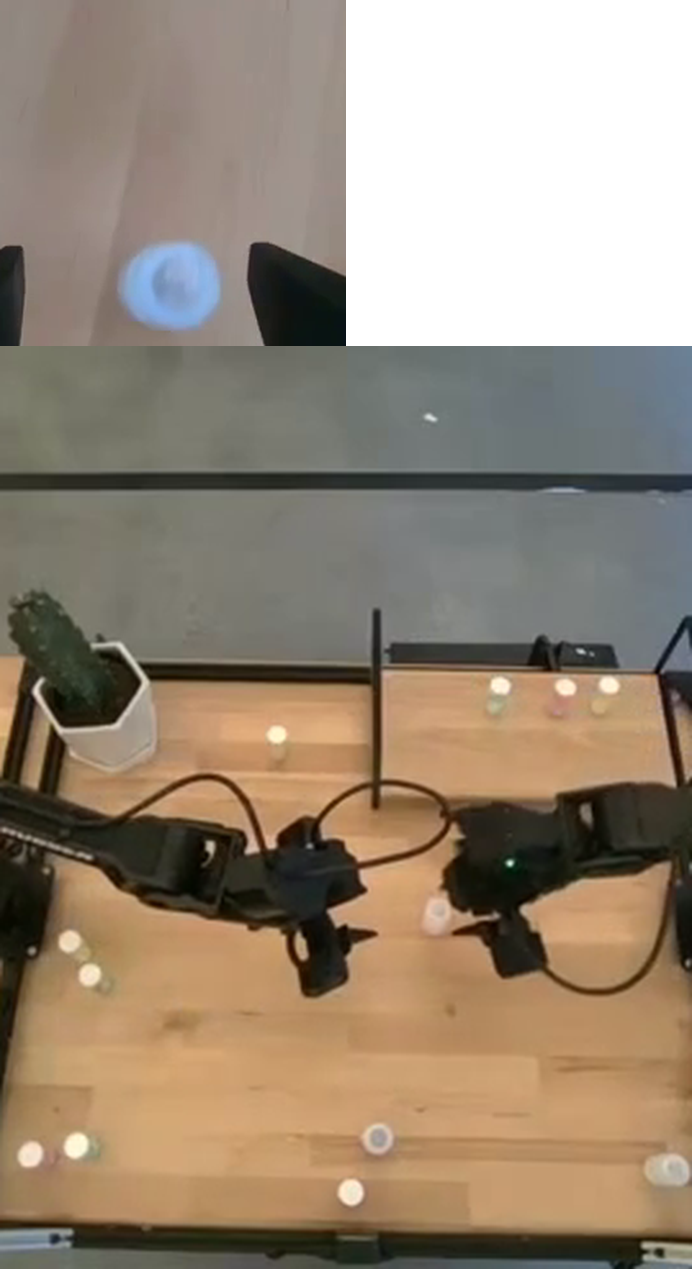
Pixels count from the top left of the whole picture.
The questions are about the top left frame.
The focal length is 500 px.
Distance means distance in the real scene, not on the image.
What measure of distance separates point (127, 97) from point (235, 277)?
0.105m

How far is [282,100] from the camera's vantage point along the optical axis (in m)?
0.276

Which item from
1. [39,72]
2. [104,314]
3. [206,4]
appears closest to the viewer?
[104,314]

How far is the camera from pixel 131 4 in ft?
0.894

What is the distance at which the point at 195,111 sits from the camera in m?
0.265

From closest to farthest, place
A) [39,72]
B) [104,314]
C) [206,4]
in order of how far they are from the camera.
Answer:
1. [104,314]
2. [39,72]
3. [206,4]

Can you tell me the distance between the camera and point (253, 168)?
264 millimetres

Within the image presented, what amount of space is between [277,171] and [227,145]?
0.029 metres

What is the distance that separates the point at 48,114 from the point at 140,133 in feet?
0.156

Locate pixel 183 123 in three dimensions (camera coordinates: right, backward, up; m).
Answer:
(0.005, -0.262, 0.025)

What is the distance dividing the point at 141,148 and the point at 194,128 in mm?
29

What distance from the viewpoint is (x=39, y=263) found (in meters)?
0.229

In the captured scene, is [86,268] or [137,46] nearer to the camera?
[86,268]

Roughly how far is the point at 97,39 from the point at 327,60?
0.124 metres

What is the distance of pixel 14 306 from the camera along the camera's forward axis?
0.087m

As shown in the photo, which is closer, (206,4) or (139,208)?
(139,208)

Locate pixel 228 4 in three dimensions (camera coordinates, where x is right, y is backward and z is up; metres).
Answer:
(0.029, -0.285, 0.092)

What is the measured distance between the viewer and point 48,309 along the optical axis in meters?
0.225

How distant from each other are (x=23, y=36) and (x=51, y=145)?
0.061 meters

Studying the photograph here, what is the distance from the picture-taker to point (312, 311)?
88 millimetres

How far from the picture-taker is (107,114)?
254 millimetres

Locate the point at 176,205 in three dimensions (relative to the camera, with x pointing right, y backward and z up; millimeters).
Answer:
(1, -251, -16)
